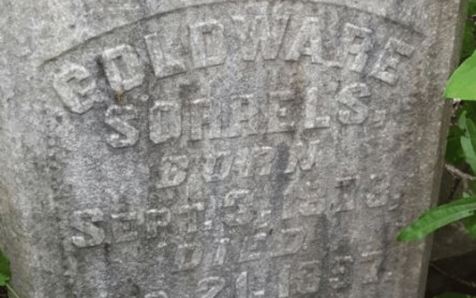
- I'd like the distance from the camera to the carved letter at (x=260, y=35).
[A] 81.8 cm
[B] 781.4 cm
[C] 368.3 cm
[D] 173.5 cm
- A
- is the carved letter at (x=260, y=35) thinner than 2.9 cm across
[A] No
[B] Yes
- A
